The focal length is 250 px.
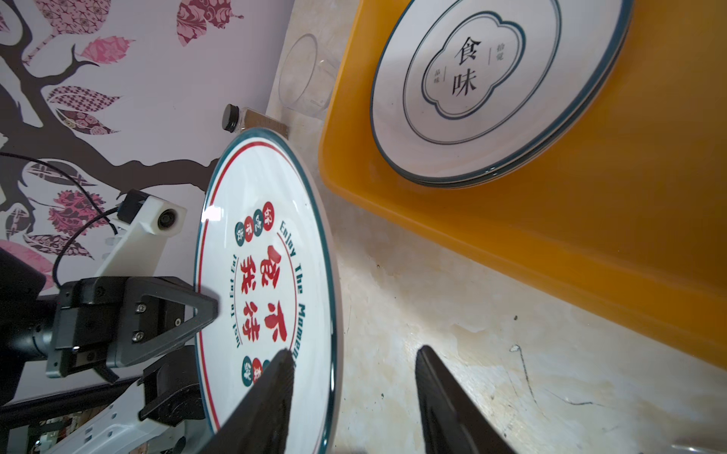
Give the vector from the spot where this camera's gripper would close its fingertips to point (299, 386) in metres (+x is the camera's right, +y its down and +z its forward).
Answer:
(-0.023, 0.021, 0.019)

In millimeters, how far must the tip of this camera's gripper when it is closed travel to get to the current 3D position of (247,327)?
121

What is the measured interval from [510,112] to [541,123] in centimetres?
3.0

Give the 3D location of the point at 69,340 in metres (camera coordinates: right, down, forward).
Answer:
(-0.208, 0.086, 0.186)

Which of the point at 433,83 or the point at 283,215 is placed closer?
the point at 283,215

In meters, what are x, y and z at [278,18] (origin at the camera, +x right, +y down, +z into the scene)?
(-0.177, -0.438, 0.604)

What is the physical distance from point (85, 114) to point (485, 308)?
681mm

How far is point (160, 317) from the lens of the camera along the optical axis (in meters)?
0.232

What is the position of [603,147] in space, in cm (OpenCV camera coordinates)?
(16.7, -4.2, 16.9)

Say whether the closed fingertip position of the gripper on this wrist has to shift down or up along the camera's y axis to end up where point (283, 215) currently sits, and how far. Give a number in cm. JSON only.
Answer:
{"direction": "up", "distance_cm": 5.0}

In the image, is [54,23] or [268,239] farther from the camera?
[54,23]

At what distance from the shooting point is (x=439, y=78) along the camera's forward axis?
9.33 inches

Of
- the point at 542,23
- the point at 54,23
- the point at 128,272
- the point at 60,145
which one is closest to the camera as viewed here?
the point at 542,23

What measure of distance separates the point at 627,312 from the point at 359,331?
0.239 meters

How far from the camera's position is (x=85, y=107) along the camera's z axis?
45.2 cm

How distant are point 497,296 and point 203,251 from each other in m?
0.255

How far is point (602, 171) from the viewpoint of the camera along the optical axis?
0.553 ft

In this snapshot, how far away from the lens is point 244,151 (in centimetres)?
17.0

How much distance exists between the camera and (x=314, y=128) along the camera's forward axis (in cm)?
43.1

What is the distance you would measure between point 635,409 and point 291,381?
0.657ft

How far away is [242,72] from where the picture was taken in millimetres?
589

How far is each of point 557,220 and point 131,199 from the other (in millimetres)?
365

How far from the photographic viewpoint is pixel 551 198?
0.186m

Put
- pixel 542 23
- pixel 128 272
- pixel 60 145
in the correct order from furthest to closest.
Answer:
pixel 60 145 → pixel 128 272 → pixel 542 23

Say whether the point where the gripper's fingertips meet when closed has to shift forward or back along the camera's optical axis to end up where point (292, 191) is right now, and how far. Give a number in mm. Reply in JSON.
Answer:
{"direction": "forward", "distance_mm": 38}

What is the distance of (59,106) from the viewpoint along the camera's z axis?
43.2 centimetres
